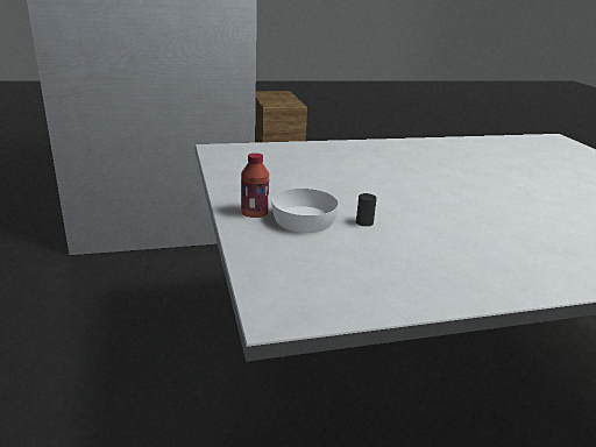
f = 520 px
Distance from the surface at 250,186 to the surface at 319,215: 15.4 centimeters
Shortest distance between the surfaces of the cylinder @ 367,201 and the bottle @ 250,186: 18.5 centimeters
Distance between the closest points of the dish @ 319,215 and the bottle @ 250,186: 1.1 centimeters
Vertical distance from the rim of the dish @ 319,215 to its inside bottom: 3.9 centimeters
